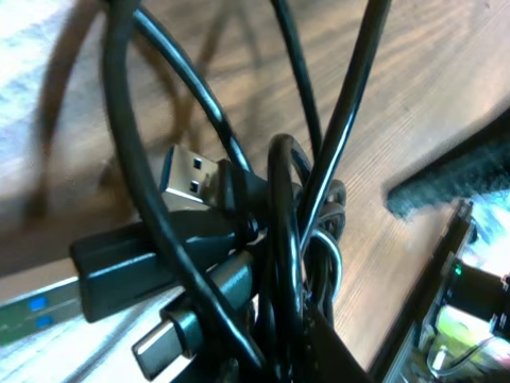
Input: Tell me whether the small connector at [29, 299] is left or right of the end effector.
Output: Left.
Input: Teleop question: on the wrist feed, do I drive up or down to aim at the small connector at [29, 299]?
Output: Up, toward the small connector at [29, 299].
